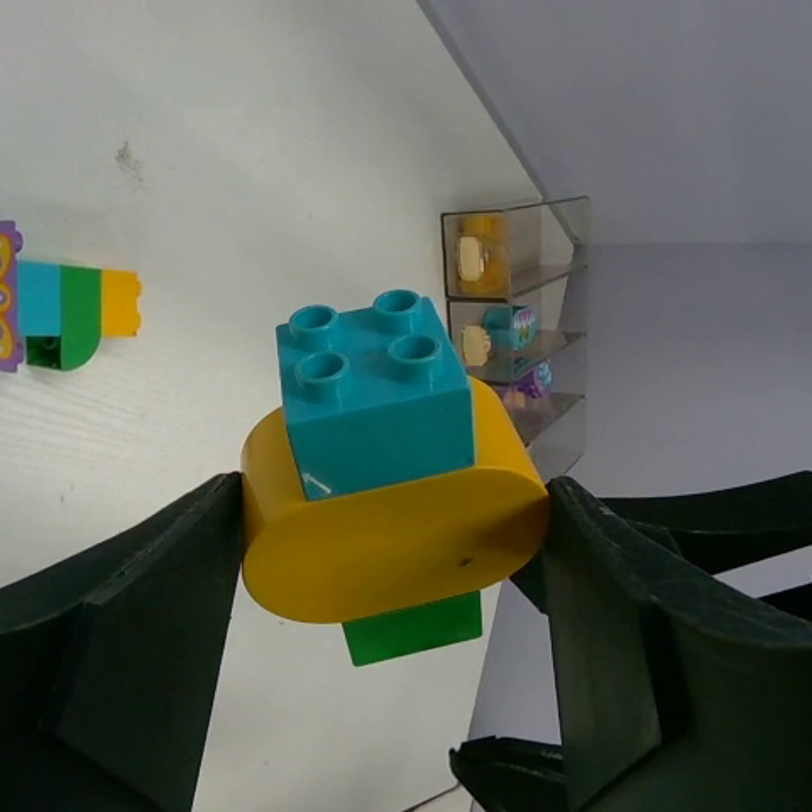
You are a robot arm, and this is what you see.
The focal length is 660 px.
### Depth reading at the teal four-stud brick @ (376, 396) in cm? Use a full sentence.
The photo places the teal four-stud brick @ (376, 396) at a depth of 10.6 cm.

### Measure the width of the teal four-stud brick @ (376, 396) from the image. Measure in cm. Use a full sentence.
From the image, the width of the teal four-stud brick @ (376, 396) is estimated at 3.0 cm.

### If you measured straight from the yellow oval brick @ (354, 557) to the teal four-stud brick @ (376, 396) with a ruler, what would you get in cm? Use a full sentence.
Measured point to point, the yellow oval brick @ (354, 557) and the teal four-stud brick @ (376, 396) are 3.7 cm apart.

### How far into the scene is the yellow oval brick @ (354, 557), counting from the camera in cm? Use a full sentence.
The camera is separated from the yellow oval brick @ (354, 557) by 12.7 cm.

